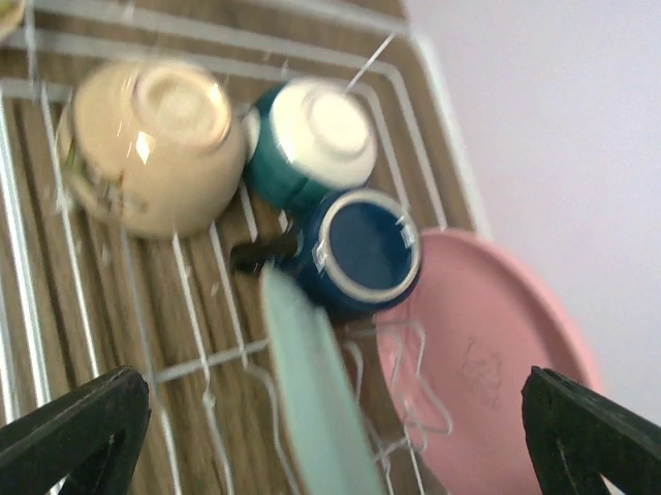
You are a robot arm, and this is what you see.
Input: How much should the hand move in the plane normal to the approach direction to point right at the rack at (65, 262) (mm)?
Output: The sideways and vertical offset from the gripper's axis to the rack at (65, 262) is 166 mm to the left and 41 mm down.
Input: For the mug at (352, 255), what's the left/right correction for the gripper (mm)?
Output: Should be 11 mm to the right.
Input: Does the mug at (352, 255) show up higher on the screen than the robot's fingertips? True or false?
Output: True.
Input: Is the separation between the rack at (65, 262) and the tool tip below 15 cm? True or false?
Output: false
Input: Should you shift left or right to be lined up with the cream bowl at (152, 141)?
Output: My answer: left.
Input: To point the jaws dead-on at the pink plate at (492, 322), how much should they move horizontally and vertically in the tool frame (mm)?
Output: You'd move 104 mm to the right and 84 mm down.
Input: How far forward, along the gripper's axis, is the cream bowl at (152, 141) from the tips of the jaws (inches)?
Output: Estimated 5.9 in.
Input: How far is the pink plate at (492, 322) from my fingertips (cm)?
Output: Looks like 19.9 cm.
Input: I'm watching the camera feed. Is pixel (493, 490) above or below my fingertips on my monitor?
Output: In the image, pixel (493, 490) is below the fingertips.
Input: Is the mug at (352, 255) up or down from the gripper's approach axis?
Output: In the tool frame, the vertical direction toward the mug at (352, 255) is down.
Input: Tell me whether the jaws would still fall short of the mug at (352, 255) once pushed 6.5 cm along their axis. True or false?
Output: true
